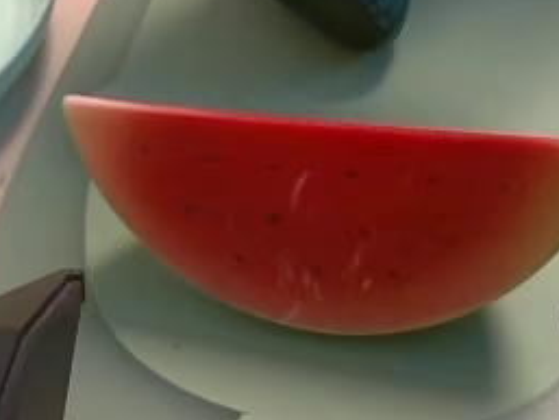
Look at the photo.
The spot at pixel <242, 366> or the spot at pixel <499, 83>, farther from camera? The spot at pixel <499, 83>.
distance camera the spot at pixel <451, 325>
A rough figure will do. Approximately 22 cm.
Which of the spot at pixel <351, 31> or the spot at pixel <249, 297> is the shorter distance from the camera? The spot at pixel <249, 297>.
